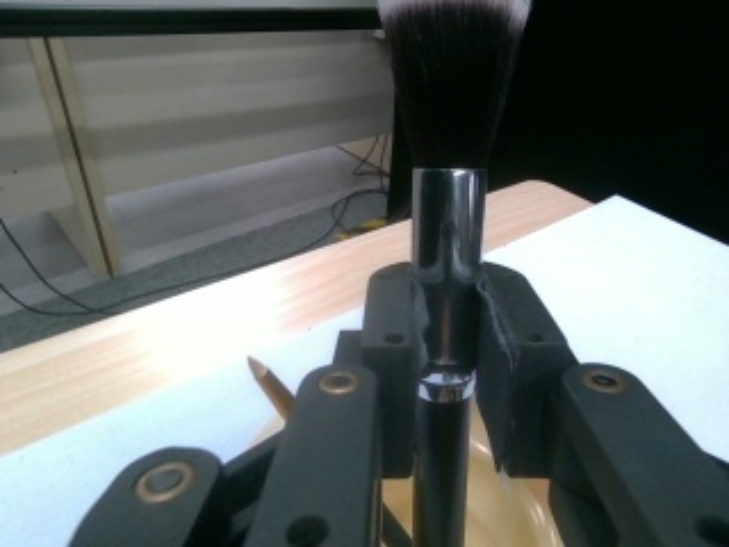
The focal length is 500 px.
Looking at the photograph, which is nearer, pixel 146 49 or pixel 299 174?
pixel 146 49

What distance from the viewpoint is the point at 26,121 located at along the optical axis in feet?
3.606

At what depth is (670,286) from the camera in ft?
1.280

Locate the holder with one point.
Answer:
(506, 513)

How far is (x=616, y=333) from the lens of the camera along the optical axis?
0.338 metres

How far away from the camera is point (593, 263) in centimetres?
41.3

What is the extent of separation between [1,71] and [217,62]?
0.462 metres

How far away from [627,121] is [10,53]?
123.3 centimetres

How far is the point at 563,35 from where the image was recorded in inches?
40.10

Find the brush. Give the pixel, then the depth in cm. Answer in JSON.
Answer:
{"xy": [443, 229], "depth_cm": 9.1}

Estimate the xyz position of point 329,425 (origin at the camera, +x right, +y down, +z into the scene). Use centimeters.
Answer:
(-0.4, 1.9, 6.2)

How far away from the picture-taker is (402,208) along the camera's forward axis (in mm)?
1488

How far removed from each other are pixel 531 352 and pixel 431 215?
0.105 ft

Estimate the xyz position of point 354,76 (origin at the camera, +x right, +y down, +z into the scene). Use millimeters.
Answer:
(-30, -640, 1607)

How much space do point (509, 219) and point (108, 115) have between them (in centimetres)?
107.9

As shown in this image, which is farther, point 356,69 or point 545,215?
point 356,69

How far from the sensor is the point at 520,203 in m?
0.537

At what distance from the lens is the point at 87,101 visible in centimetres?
116.3

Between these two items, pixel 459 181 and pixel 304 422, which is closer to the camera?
pixel 304 422
